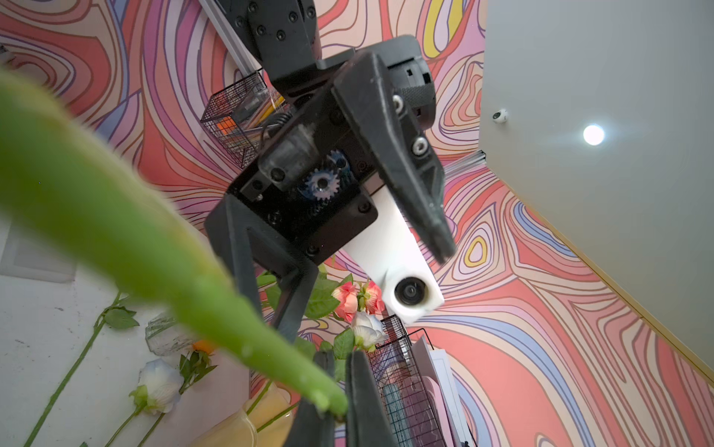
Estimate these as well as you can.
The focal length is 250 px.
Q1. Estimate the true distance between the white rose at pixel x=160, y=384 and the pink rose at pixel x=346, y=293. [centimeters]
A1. About 34.9 cm.

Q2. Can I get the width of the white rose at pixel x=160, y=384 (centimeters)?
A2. About 7.5 cm.

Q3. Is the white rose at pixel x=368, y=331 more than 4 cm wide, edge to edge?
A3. Yes.

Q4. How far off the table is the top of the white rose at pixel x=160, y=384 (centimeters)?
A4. About 6.2 cm.

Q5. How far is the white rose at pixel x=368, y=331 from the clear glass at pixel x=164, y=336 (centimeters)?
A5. About 39.7 cm.

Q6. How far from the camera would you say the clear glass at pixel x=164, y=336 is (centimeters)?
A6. About 48.7 cm.

